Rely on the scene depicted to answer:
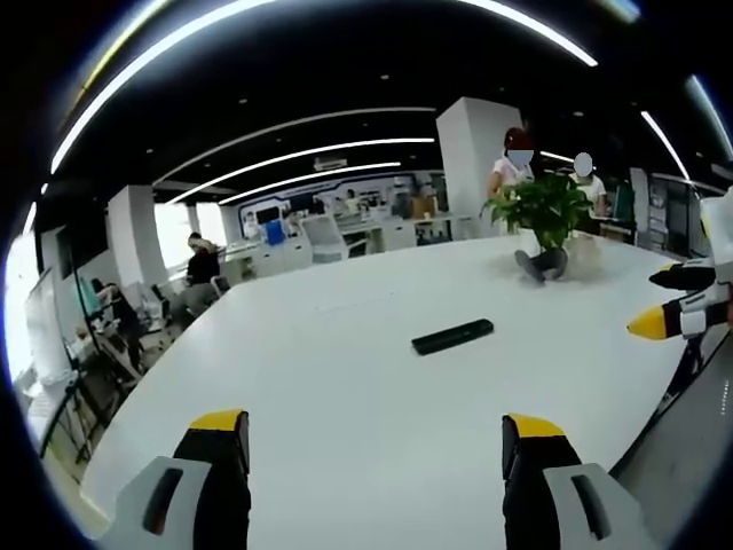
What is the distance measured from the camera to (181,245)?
3.321 m

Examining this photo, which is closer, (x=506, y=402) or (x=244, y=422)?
(x=244, y=422)

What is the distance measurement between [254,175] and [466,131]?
4382mm

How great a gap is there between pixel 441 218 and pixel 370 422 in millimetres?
2966

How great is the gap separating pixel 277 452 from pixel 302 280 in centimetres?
76.8

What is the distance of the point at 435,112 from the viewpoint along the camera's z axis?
3170mm

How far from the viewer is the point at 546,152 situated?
112.60 inches

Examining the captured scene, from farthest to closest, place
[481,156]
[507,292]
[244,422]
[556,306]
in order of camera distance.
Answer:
[481,156] > [507,292] > [556,306] > [244,422]

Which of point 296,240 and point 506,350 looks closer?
point 506,350

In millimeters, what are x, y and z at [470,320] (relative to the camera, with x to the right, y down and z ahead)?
(179, 51, 452)

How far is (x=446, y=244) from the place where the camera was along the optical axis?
3.829 feet

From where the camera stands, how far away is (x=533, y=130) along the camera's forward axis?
254.8cm

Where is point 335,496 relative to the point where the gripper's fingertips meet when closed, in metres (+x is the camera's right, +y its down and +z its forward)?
(-0.040, 0.145, 0.047)

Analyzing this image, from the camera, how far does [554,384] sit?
24.7cm

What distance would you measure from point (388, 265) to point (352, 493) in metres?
0.820

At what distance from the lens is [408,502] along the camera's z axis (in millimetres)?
159

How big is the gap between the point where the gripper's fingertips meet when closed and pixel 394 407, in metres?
0.184

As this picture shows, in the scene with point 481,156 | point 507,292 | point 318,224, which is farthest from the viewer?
point 481,156

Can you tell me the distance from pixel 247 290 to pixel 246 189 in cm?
491.3

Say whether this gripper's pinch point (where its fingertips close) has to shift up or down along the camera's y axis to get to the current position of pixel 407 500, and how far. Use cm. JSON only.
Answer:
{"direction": "down", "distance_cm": 13.8}

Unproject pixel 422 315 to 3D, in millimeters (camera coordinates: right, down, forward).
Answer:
(91, 45, 506)

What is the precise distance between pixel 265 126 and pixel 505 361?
387.9 centimetres

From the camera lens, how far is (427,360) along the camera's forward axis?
0.362m

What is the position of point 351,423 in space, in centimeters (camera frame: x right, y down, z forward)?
(-3.4, 15.8, 26.6)

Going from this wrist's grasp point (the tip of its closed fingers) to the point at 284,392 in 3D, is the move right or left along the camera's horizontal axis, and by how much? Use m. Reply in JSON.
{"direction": "left", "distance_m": 0.143}

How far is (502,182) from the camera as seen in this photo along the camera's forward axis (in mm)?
1334

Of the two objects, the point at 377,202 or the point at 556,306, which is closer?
the point at 556,306
